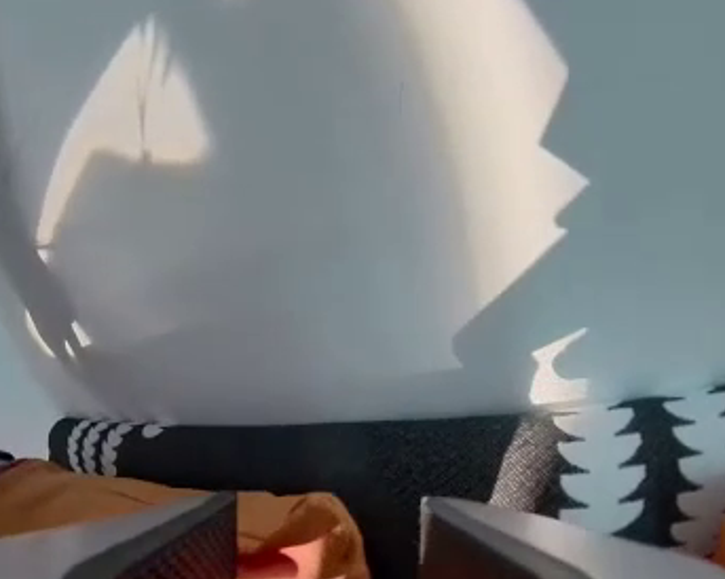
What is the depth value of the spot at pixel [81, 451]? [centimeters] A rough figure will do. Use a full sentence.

In camera coordinates, the spot at pixel [81, 451] has a depth of 31cm.

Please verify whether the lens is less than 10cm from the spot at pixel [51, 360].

No

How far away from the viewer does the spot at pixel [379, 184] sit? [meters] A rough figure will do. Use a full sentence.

The depth of the spot at pixel [379, 184] is 0.14m.

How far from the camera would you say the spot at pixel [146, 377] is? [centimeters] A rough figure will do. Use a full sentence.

Along the camera's viewing axis, the spot at pixel [146, 377] is 26cm out.

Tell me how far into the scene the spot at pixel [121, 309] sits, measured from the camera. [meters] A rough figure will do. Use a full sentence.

The range from the camera to the spot at pixel [121, 309] is 0.23m.

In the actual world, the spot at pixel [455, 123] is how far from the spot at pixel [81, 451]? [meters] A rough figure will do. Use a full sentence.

The spot at pixel [455, 123] and the spot at pixel [81, 451] are 0.55m apart.

